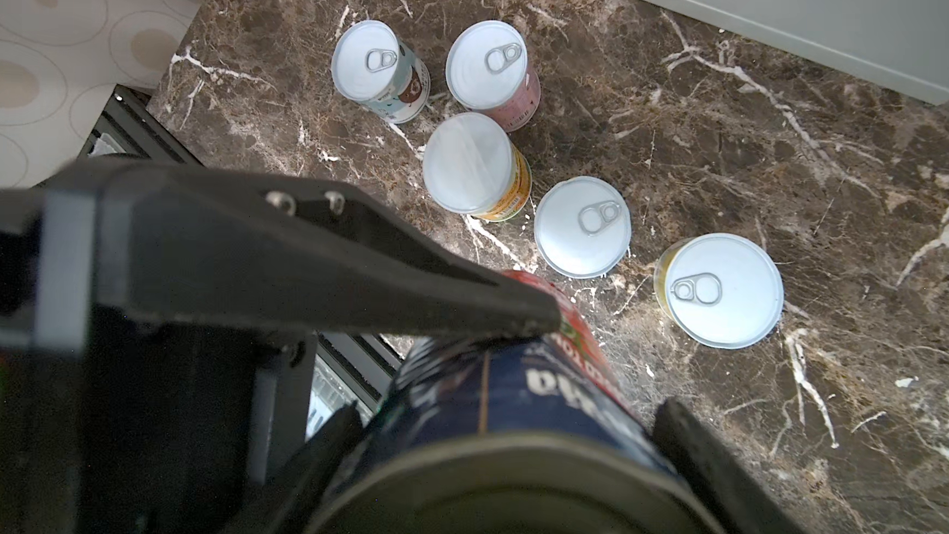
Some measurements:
Question: How much further along its pointing direction must the tool tip go to reach the level of the can at column 381, row 76 in millimeters?
Answer: 305 millimeters.

Question: Which way must you shift to be aligned with the can at column 381, row 76: left or right?
Answer: Left.

Question: What's the vertical misalignment between the gripper heading and the can at column 381, row 76, seen in the wrist cam in millimeters?
Answer: 40 millimeters up.

